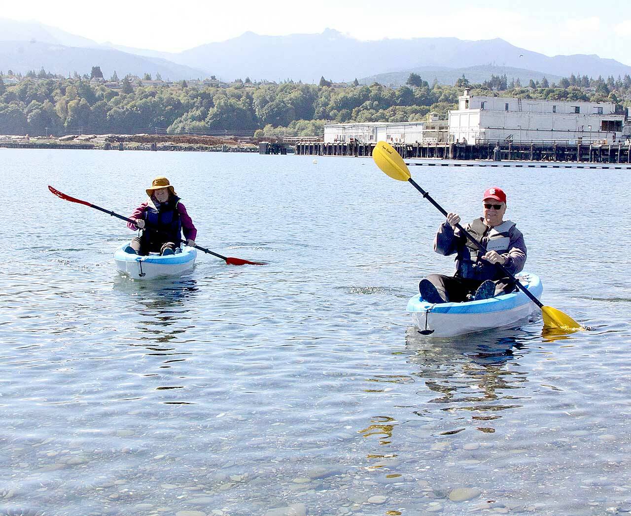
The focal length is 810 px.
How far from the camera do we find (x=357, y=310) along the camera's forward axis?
47.7 ft

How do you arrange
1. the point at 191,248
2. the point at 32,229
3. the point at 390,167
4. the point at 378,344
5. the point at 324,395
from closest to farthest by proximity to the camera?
the point at 324,395
the point at 378,344
the point at 390,167
the point at 191,248
the point at 32,229

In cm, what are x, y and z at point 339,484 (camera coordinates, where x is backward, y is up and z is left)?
(-687, -193, -20)

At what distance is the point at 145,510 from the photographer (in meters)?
6.34

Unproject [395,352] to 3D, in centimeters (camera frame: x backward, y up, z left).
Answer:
(-1145, -134, -113)

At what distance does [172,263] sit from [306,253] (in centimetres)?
665

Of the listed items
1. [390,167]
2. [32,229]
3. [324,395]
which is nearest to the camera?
[324,395]

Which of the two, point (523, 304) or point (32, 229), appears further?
point (32, 229)

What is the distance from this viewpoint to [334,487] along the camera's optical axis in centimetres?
681

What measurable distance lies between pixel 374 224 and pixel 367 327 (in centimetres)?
1923

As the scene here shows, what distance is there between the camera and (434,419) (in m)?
8.55

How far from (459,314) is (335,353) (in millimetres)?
1963

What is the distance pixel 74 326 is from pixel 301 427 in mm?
5875

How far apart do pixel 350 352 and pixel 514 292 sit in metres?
3.27

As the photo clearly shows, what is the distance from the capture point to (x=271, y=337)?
12172mm

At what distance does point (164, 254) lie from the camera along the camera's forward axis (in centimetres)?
1709

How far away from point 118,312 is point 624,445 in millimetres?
8916

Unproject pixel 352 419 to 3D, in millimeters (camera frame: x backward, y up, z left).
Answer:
(-8469, -1700, -391)

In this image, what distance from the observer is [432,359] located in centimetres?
1104

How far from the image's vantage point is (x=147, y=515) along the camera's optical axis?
6.26 m

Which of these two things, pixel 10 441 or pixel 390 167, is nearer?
pixel 10 441

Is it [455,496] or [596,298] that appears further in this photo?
[596,298]

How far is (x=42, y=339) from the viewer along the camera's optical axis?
11.8 m
